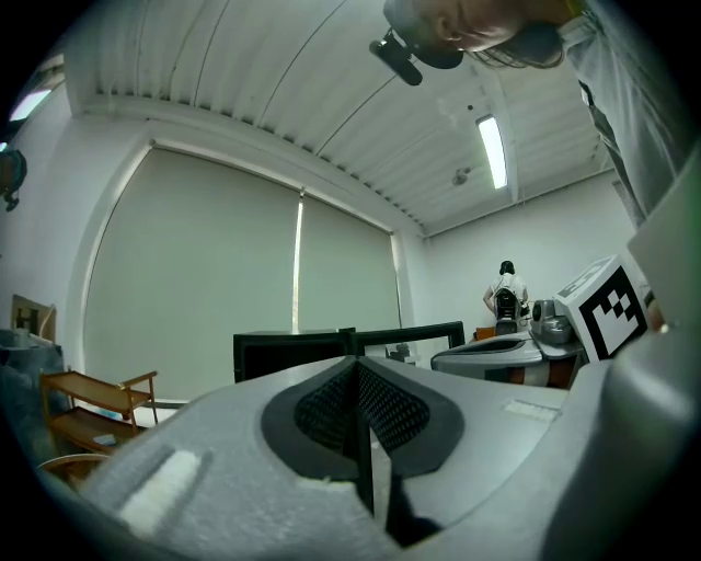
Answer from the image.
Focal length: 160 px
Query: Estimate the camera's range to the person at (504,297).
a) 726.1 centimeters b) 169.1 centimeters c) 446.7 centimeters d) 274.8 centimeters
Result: b
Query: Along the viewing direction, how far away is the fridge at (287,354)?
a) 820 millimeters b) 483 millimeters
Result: b
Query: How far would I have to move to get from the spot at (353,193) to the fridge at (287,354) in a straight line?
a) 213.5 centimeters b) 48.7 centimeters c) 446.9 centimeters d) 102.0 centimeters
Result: a
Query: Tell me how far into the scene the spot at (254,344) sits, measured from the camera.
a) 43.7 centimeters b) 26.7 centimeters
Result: a
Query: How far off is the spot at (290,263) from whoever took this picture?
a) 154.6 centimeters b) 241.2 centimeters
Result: a
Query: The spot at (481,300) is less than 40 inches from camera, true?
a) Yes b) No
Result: b
